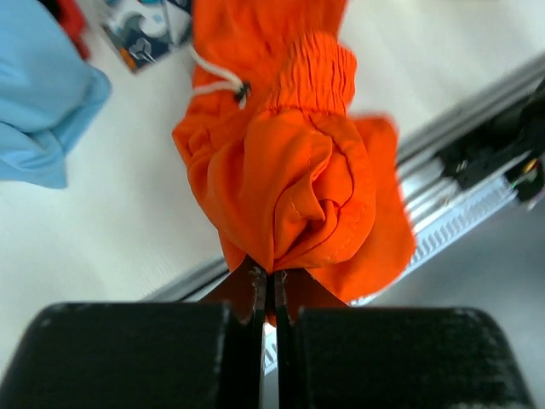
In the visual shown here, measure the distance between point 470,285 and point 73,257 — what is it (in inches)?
20.73

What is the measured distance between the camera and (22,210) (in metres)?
0.386

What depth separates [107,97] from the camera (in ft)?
1.364

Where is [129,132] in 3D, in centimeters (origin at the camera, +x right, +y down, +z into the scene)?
(-17.9, -9.4, 41.8)

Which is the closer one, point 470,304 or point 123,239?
point 123,239

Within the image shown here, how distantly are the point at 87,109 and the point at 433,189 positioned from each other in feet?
1.548

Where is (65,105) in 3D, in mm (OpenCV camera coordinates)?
(-218, -108, 349)

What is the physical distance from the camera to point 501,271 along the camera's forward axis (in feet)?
1.567

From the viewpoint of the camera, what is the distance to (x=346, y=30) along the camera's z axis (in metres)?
0.486

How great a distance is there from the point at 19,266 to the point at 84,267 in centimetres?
7.1

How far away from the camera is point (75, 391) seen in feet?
0.097

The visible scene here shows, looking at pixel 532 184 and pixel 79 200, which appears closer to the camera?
pixel 79 200

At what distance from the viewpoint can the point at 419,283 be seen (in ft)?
1.501

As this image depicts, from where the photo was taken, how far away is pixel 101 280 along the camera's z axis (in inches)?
15.34

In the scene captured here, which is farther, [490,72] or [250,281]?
[490,72]

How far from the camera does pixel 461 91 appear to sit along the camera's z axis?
19.82 inches

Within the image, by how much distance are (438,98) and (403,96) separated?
59 mm
